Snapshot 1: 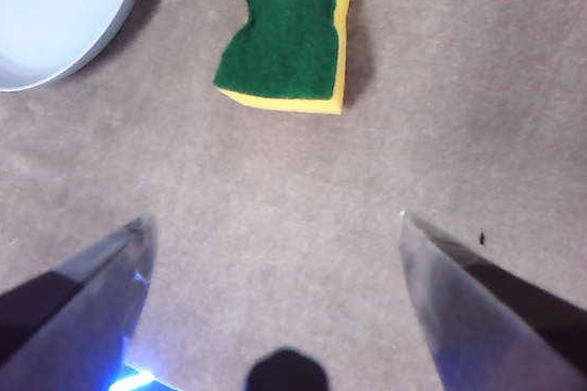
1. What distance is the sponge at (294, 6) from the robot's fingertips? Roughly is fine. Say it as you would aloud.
Five inches.
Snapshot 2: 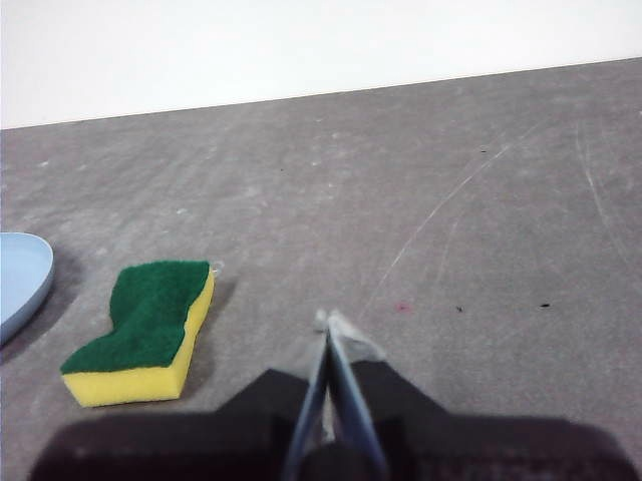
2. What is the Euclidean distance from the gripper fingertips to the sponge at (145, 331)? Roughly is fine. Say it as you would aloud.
Seven inches.
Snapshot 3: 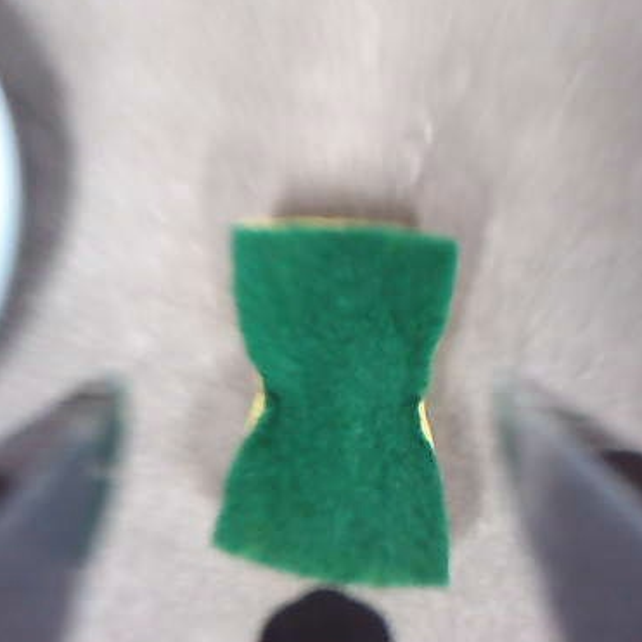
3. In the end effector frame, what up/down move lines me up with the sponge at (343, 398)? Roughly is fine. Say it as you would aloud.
Two inches down.
